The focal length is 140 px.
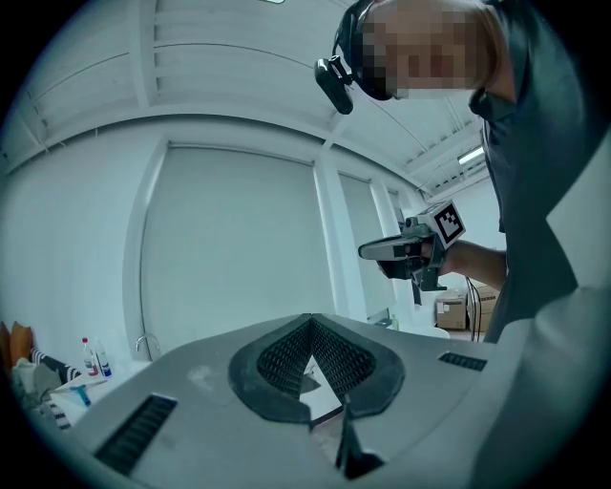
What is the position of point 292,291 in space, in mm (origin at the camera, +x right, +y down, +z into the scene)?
(-117, 375, 1136)

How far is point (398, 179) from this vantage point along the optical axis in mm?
2080

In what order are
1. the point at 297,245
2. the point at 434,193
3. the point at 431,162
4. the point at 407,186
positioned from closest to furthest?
the point at 297,245
the point at 431,162
the point at 407,186
the point at 434,193

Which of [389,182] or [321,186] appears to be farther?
[389,182]

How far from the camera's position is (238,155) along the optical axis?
1.149 m

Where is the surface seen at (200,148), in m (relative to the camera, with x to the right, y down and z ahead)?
(-0.975, -0.886, 0.993)

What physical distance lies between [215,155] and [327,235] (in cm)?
128.7

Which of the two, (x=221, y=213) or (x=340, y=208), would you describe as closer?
(x=221, y=213)

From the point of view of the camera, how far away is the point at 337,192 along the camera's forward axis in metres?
1.369

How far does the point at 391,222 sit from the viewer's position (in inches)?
67.61

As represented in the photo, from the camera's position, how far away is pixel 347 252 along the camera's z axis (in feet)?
4.146

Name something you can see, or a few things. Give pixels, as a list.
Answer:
- tap (145,336)

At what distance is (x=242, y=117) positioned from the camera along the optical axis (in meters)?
1.034

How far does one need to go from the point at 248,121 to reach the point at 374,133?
140.9 cm

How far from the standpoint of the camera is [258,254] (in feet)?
3.533

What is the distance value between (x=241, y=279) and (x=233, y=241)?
289 mm

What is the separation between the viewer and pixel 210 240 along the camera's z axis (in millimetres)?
936

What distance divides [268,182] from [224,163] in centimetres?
43.5
